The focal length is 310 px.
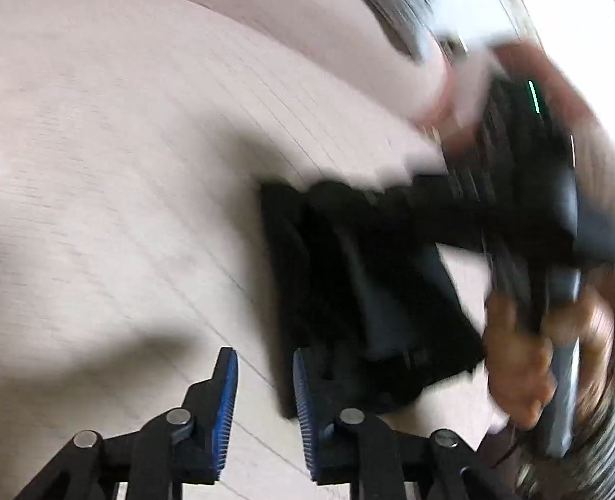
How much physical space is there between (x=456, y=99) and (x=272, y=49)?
596 millimetres

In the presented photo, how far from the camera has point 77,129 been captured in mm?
146

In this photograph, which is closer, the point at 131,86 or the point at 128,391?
the point at 128,391

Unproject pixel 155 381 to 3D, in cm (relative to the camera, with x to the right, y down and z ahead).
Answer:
(-7.2, 6.3, 12.7)

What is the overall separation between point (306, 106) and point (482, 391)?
1.605 ft

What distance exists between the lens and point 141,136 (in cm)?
17.9

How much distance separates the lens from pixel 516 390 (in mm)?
144

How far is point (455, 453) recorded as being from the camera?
0.059m

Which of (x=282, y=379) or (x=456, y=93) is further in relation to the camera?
(x=456, y=93)

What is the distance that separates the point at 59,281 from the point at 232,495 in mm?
143

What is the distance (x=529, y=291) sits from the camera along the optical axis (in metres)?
0.134

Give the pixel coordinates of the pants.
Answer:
[370, 300]

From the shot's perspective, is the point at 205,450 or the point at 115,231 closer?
the point at 205,450

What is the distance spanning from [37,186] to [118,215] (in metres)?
0.053

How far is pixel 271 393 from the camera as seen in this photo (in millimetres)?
169

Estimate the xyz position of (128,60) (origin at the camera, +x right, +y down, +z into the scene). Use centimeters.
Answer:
(-14.6, -16.9, 19.8)

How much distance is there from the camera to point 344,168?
1.156 ft

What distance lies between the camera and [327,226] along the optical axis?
0.195 metres
